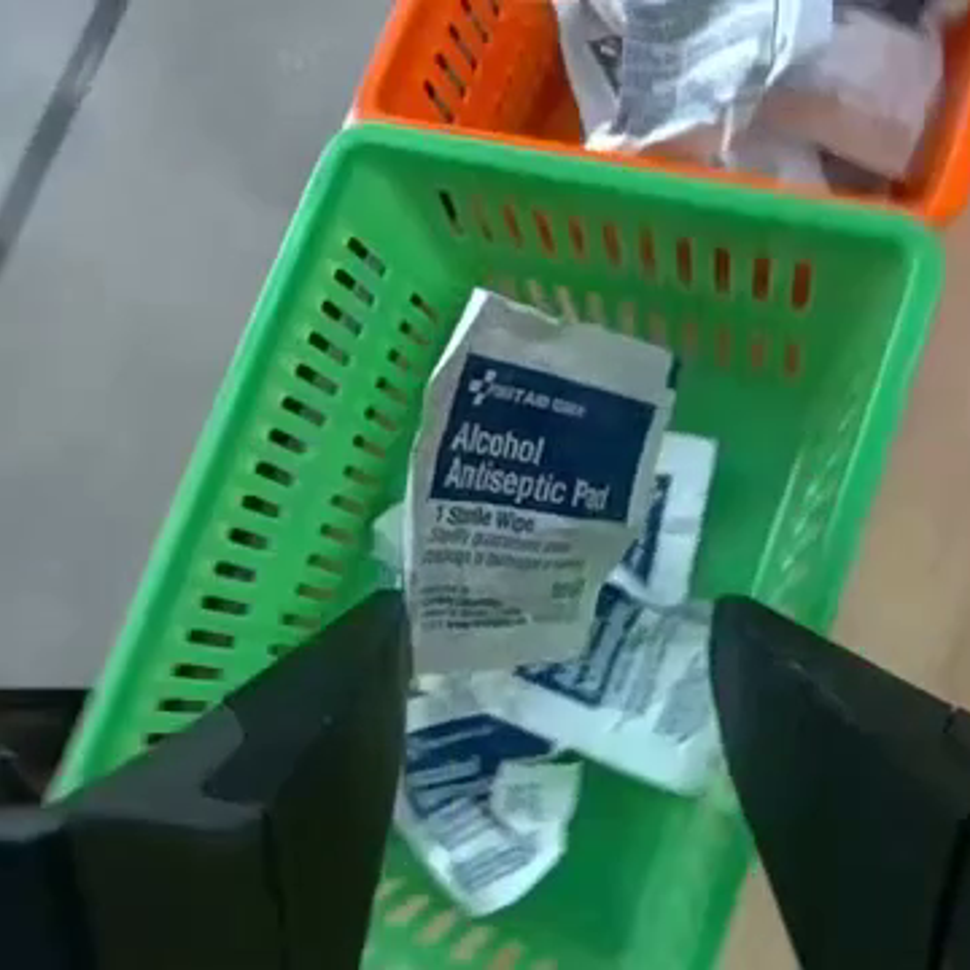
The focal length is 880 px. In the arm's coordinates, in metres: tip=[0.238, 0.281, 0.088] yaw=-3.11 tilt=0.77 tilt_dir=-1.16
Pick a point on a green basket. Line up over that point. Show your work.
Green basket: at (777, 284)
Going straight down, the gripper lands at: (662, 698)
Gap right in the image: about 0.029 m
Gap up in the image: about 0.065 m
Image right, in the arm's axes = (cos(yaw), sin(yaw)) = (cos(-3.11), sin(-3.11)) = (-1.000, -0.032)
Image up, in the arm's axes = (-sin(yaw), cos(yaw)) = (0.032, -1.000)
Move = gap right * image right + gap up * image up = 0.029 * (-1.000, -0.032) + 0.065 * (0.032, -1.000) = (-0.027, -0.066) m
Goal = tip + move = (0.238, 0.281) + (-0.027, -0.066) = (0.211, 0.215) m
Distance to move = sqrt((-0.027)^2 + (-0.066)^2) = 0.071 m
Lined up already (within 0.02 m)? 0.071 >= 0.02, so no
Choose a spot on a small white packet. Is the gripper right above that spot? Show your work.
Small white packet: at (483, 793)
Going straight down, the gripper lands at: (662, 698)
Gap right in the image: about -0.036 m
Gap up in the image: about -0.016 m
Image right, in the arm's axes = (cos(yaw), sin(yaw)) = (cos(-3.11), sin(-3.11)) = (-1.000, -0.032)
Image up, in the arm's axes = (-sin(yaw), cos(yaw)) = (0.032, -1.000)
Move = gap right * image right + gap up * image up = -0.036 * (-1.000, -0.032) + (-0.016) * (0.032, -1.000) = (0.035, 0.017) m
Goal = tip + move = (0.238, 0.281) + (0.035, 0.017) = (0.273, 0.298) m
Distance to move = sqrt(0.035^2 + 0.017^2) = 0.039 m
Lined up (within 0.02 m)? 0.039 >= 0.02, so no
